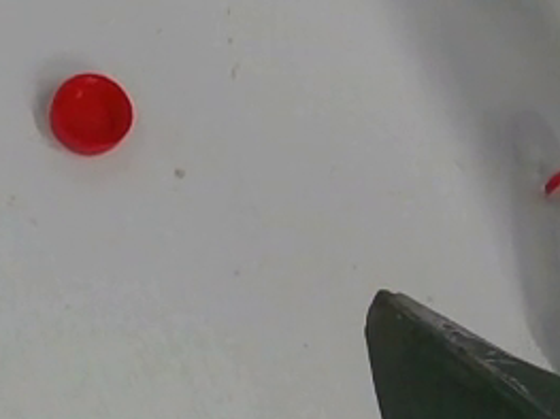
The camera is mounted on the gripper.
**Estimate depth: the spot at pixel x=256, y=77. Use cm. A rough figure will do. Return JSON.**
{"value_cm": 37}

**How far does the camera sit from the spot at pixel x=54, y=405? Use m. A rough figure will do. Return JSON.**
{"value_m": 0.29}

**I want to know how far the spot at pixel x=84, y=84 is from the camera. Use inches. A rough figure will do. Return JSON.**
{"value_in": 13}

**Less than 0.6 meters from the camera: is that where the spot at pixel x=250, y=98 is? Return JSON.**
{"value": true}

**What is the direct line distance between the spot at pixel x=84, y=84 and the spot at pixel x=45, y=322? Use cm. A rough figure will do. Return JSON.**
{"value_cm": 10}

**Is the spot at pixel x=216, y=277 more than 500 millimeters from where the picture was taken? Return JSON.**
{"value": false}

